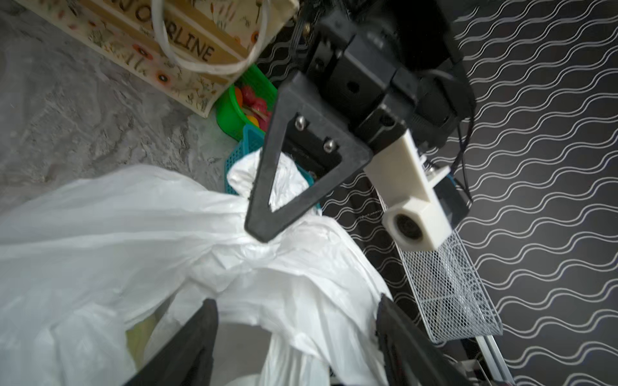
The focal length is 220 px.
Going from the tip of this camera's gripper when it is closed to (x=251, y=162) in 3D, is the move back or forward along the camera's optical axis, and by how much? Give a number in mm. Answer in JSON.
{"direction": "forward", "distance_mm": 29}

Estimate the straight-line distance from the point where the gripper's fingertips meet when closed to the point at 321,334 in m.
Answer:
0.014

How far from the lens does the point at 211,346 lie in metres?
0.087

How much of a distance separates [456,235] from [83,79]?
74.0cm

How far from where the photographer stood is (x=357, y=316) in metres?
0.091

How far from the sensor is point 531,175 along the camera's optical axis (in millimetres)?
492

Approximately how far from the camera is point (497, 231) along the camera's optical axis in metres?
0.491

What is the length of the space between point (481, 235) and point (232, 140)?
26.01 inches

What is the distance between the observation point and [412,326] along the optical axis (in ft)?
0.243

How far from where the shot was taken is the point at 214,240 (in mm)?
117

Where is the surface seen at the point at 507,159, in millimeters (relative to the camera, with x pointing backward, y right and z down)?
(-523, 508, -64)

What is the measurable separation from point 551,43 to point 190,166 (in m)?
0.922

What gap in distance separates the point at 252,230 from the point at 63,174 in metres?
0.312

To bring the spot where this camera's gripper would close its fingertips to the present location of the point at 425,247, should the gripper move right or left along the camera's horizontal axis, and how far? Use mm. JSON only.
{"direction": "right", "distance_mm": 85}

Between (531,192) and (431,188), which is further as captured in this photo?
(531,192)

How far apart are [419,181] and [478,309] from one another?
456 mm

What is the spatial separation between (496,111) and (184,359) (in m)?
0.780

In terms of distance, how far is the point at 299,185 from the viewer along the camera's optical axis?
135 millimetres

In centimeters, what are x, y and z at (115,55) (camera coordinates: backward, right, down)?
(-38.2, -32.3, -21.9)

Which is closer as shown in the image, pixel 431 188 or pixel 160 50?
pixel 431 188

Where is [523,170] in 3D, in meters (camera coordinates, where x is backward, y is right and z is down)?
(-0.502, 0.527, -0.037)

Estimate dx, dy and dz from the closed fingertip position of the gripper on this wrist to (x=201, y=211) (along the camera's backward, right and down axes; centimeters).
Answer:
(-2.7, -5.3, -3.8)

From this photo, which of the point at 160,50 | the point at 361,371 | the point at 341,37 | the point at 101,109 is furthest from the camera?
the point at 160,50

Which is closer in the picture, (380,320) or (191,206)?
(380,320)

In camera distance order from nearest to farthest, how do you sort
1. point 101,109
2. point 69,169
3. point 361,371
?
1. point 361,371
2. point 69,169
3. point 101,109

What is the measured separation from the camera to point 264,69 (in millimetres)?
739

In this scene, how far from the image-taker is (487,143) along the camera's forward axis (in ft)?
1.811
